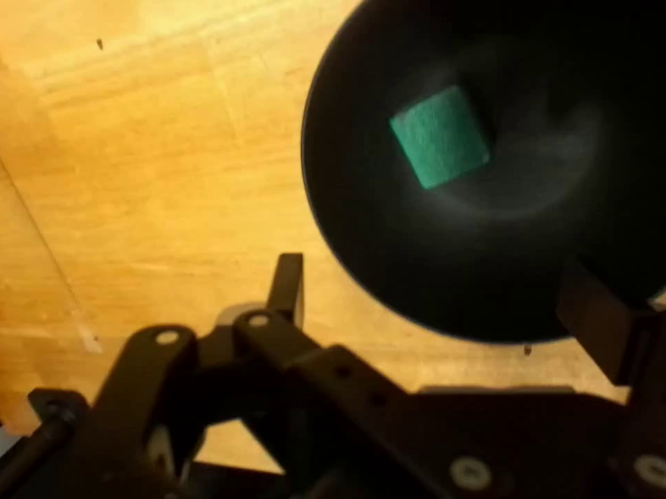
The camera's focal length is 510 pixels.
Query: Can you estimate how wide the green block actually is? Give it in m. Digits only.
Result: 0.044
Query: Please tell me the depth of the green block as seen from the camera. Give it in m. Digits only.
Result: 0.265
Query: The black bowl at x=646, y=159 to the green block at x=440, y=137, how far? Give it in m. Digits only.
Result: 0.095
